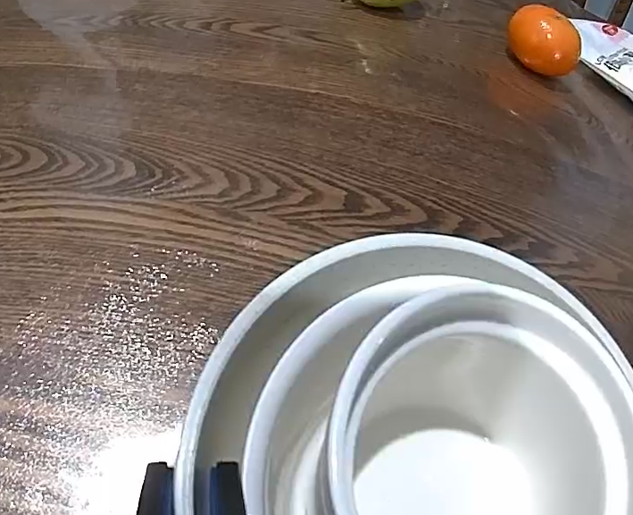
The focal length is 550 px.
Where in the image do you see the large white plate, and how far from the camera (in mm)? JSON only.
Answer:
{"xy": [229, 367], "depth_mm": 119}

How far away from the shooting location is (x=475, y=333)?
0.132 m

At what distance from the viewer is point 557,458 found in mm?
135

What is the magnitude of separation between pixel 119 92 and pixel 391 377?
0.777 ft

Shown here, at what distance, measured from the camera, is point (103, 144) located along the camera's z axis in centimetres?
25.7

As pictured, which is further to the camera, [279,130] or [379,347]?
[279,130]

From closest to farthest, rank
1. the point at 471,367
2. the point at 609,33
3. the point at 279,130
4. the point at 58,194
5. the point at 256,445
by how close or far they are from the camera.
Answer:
the point at 256,445 → the point at 471,367 → the point at 58,194 → the point at 279,130 → the point at 609,33

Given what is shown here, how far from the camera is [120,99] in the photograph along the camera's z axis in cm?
28.2

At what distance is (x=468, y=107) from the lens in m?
0.338

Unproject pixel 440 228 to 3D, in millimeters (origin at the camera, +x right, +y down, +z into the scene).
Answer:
(61, -15, 264)

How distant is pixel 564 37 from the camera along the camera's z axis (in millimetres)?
363

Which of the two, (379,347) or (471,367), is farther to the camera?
(471,367)

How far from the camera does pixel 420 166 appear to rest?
0.290 m

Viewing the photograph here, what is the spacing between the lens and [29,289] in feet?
0.657

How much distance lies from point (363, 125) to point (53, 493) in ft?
0.787

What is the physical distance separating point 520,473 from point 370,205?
0.152 m

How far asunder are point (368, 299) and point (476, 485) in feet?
0.198

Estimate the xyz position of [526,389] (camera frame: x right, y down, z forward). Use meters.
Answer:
(0.058, 0.033, 0.139)
